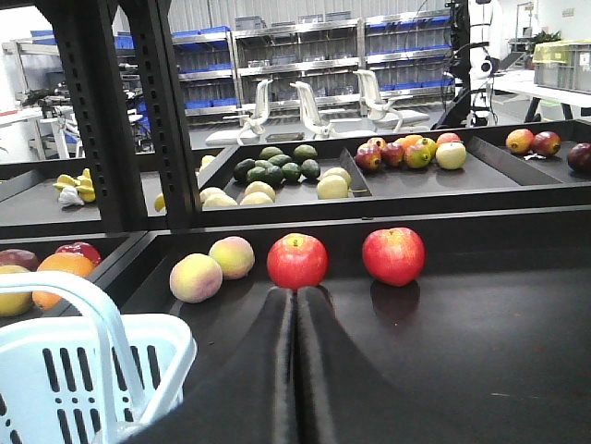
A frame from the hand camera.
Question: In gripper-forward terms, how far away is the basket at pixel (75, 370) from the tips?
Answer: Close to 241 millimeters.

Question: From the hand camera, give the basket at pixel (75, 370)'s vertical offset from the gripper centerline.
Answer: Just 219 millimeters down.

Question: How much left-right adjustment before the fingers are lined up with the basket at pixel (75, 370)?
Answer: 195 millimeters left, approximately.

